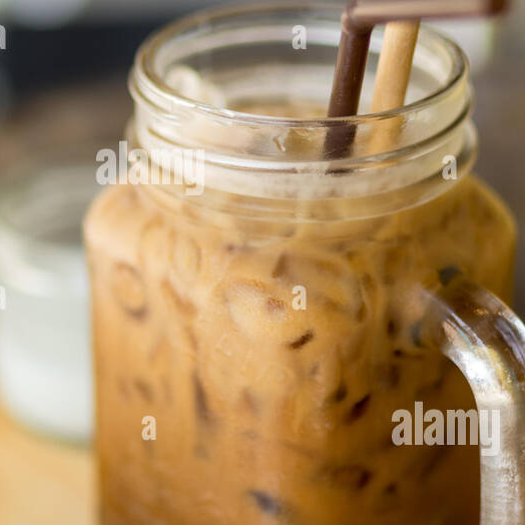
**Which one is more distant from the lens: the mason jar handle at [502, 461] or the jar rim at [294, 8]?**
Comparing how far the mason jar handle at [502, 461] and the jar rim at [294, 8] are from the camera, the farther is the jar rim.

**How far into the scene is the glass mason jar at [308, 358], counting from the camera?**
The glass mason jar at [308, 358] appears at a camera distance of 15.6 in.

